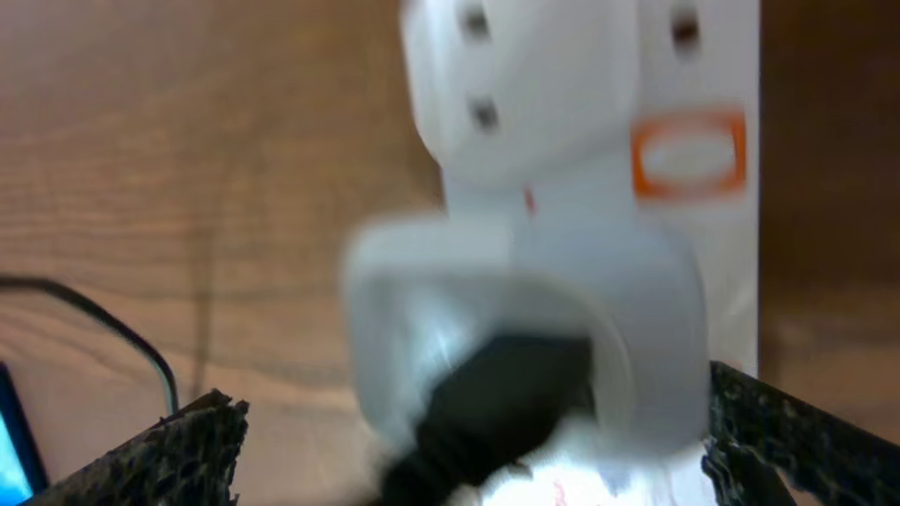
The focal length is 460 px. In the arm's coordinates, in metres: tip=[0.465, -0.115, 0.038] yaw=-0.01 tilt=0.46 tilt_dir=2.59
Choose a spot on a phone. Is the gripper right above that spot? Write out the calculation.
Phone: at (23, 477)
Where the gripper would land: (509, 336)
Gap right in the picture: about -0.320 m
Gap up in the picture: about -0.150 m
Picture right, in the arm's axes = (cos(yaw), sin(yaw)) = (cos(-0.01), sin(-0.01)) = (1.000, -0.010)
Picture up, in the arm's axes = (-sin(yaw), cos(yaw)) = (0.010, 1.000)
Move = gap right * picture right + gap up * picture up = -0.320 * (1.000, -0.010) + (-0.150) * (0.010, 1.000) = (-0.322, -0.147) m
Goal = tip + move = (0.465, -0.115) + (-0.322, -0.147) = (0.143, -0.262) m
Length of the move = sqrt((-0.322)^2 + (-0.147)^2) = 0.354 m
Lined up (within 0.02 m)? 0.354 >= 0.02, so no
